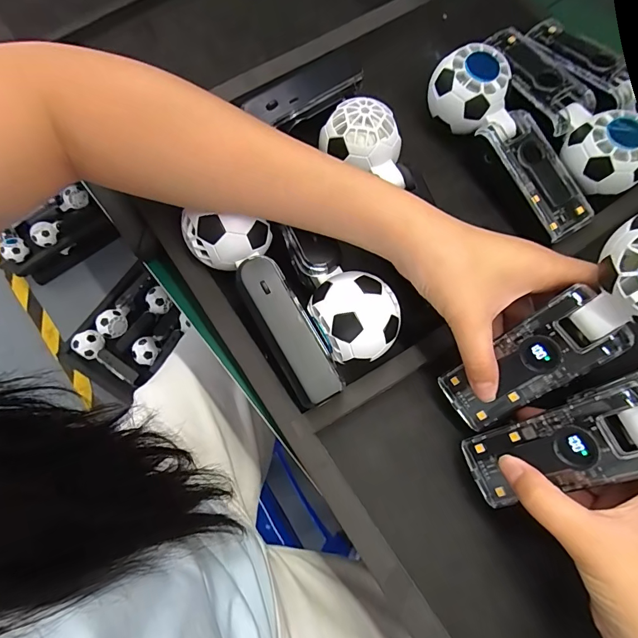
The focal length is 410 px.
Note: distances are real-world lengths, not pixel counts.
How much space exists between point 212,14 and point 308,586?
2.315 ft

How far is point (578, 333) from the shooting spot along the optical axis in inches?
9.27

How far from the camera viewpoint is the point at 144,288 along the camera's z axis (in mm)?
1002

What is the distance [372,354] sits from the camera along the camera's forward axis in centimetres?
27.3

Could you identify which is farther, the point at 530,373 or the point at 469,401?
the point at 469,401

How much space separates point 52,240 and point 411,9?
1.152m

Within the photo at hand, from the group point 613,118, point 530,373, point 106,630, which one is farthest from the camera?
point 613,118

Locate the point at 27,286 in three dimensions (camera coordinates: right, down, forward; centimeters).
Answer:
(-87.8, -9.8, 122.4)

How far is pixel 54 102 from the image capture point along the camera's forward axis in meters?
0.217

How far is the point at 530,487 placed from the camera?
0.223 meters

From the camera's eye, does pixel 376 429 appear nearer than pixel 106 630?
No

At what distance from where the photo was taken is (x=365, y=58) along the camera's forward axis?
37.4 centimetres

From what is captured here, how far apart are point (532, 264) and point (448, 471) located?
6.03 inches

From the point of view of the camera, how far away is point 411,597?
250 mm

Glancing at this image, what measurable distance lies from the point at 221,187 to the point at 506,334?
0.654 feet

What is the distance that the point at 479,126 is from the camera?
1.102 ft

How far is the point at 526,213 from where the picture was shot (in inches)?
12.97

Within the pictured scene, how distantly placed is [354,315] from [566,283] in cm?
12.7

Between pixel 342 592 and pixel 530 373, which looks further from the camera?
pixel 342 592

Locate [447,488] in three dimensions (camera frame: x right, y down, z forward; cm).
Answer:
(9.0, 11.9, 28.5)

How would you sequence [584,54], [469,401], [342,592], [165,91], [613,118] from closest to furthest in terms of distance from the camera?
[165,91] < [469,401] < [613,118] < [584,54] < [342,592]

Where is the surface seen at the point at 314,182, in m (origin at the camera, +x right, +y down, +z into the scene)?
(-0.002, -0.079, 0.234)

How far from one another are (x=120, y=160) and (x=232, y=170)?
66 millimetres
